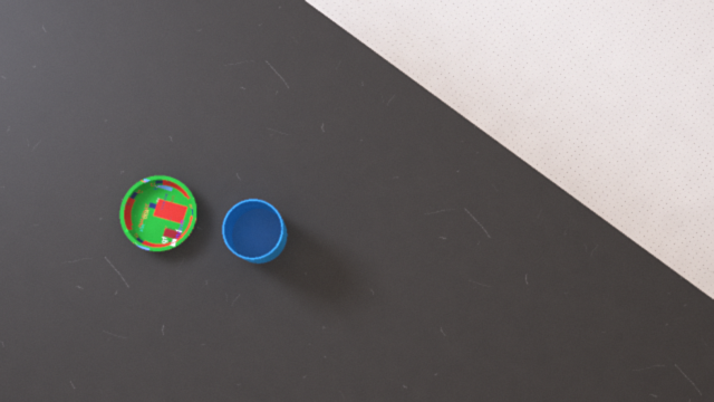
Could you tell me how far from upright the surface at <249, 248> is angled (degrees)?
90
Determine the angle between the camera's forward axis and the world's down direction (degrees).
9
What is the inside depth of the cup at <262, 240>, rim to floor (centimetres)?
7.1
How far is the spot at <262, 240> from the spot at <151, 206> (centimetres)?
15.7
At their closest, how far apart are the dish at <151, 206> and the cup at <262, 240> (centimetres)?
4.7
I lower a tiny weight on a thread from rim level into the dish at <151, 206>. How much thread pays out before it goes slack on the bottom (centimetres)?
1.4
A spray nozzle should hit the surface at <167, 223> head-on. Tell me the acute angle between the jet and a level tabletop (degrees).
90
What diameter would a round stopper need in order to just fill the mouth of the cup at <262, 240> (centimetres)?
7.1
